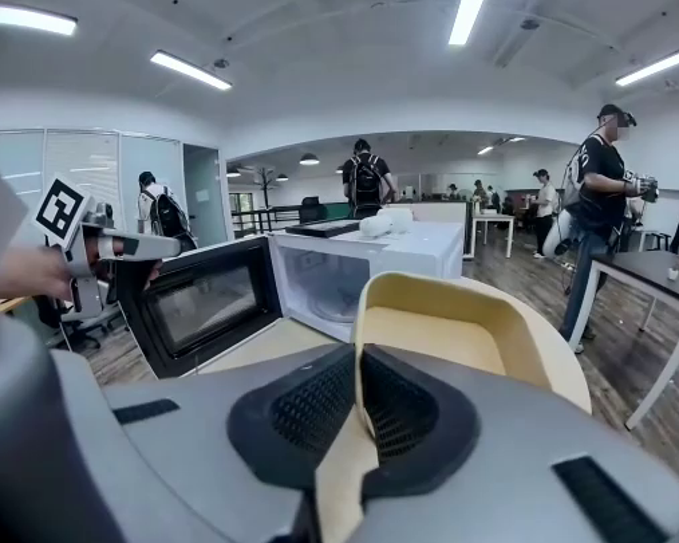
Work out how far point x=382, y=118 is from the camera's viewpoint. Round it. 2.61 m.
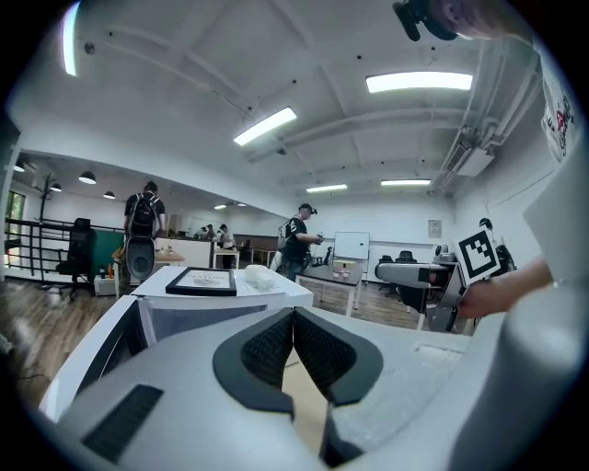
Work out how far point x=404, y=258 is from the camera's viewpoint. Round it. 2.75 m.
